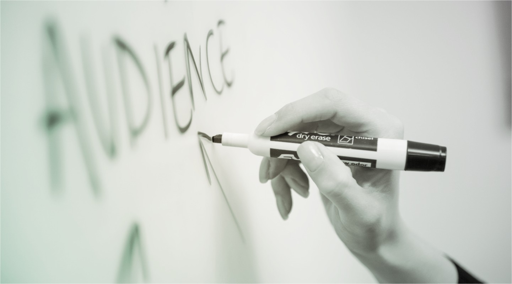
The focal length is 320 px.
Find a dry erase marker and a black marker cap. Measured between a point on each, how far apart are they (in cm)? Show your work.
Dry erase marker: at (345, 149), depth: about 17.3 cm
Black marker cap: at (425, 157), depth: about 16.8 cm
Difference in the image plane: about 4.1 cm
Depth difference = 17.3 - 16.8 = 0.5 cm
Distance = sqrt(difference in the image plane^2 + depth difference^2) = sqrt(4.1^2 + 0.5^2) = 4.1 cm
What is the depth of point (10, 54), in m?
0.10
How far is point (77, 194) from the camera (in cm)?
11.7
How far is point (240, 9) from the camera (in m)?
0.22
